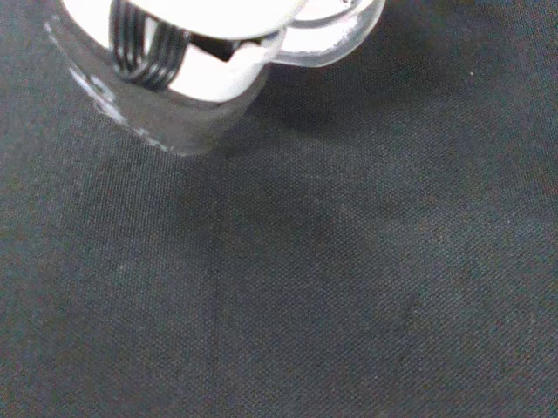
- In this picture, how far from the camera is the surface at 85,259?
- 12.4 cm
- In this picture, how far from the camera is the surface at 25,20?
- 15.5 cm
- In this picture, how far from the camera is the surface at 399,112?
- 14.3 cm
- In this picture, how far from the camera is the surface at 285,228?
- 12.8 cm
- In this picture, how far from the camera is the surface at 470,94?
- 14.5 cm
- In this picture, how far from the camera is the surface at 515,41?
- 15.4 cm
